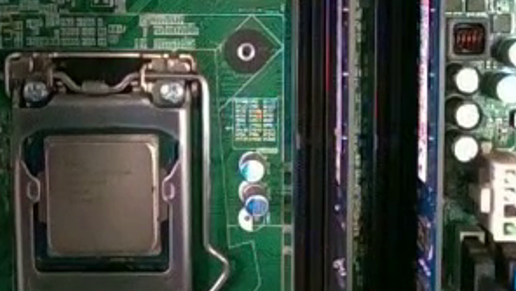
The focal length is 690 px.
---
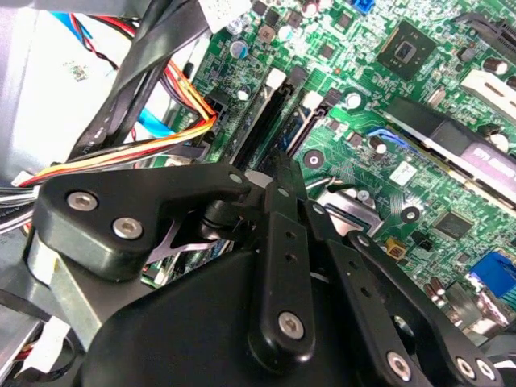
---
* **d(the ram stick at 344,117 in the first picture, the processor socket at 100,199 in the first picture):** 7 centimeters
